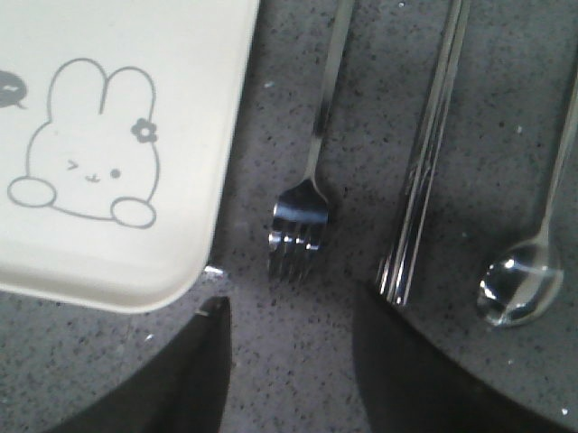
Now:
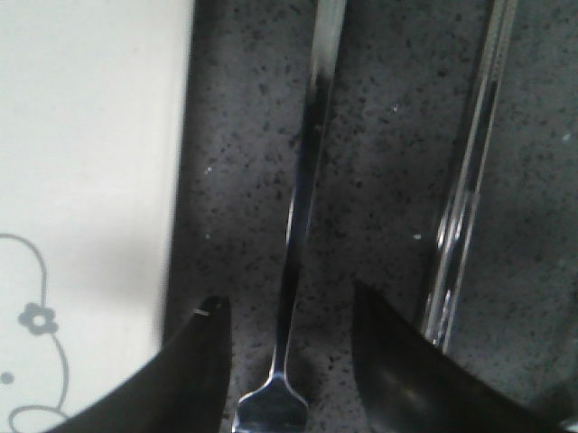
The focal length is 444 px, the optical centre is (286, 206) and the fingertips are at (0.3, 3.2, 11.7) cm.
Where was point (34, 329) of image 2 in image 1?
[140, 138]
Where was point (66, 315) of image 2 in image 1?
[164, 131]
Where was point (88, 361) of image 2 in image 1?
[174, 166]
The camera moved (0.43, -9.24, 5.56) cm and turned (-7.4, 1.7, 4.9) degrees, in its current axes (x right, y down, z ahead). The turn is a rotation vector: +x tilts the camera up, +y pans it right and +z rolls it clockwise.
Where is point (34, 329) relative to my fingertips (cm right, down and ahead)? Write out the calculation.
In image 1: (140, 138)
Lens distortion: small
With the camera's turn undone = (140, 138) rotated by (7.4, -1.7, -4.9) degrees = (113, 91)
Shift in y = 91 - 329 = -238 px
Pixels from centre = 91 - 206 = -115 px
Depth = (focal length * move down - pixels from centre * move ahead) / shift = (444 * (-9.24) - (-115) * 5.56) / (-238) = (-4102.56 - (-639.4)) / (-238) = -3463.16 / (-238) = 14.6 cm
Right of the camera = (x - centre x) * depth / focal length = (34 - 286) * 14.6 / 444 = -8.3 cm
Down from the camera = (y - centre y) * depth / focal length = (329 - 206) * 14.6 / 444 = 4.0 cm
Offset = (right, down, depth) - fingertips = (-8.3, 4.0, 14.6) - (0.3, 3.2, 11.7) = (-8.6, 0.8, 2.9) cm
Is that point where the fingertips would close? no
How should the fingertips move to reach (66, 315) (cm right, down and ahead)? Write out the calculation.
In image 1: (164, 131)
Lens distortion: small
With the camera's turn undone = (164, 131) rotated by (7.4, -1.7, -4.9) degrees = (137, 81)
Shift in y = 81 - 315 = -234 px
Pixels from centre = 81 - 206 = -125 px
Depth = (focal length * move down - pixels from centre * move ahead) / shift = (444 * (-9.24) - (-125) * 5.56) / (-234) = (-4102.56 - (-695)) / (-234) = -3407.56 / (-234) = 14.6 cm
Right of the camera = (x - centre x) * depth / focal length = (66 - 286) * 14.6 / 444 = -7.2 cm
Down from the camera = (y - centre y) * depth / focal length = (315 - 206) * 14.6 / 444 = 3.6 cm
Offset = (right, down, depth) - fingertips = (-7.2, 3.6, 14.6) - (0.3, 3.2, 11.7) = (-7.5, 0.4, 2.9) cm
Is that point where the fingertips would close? no
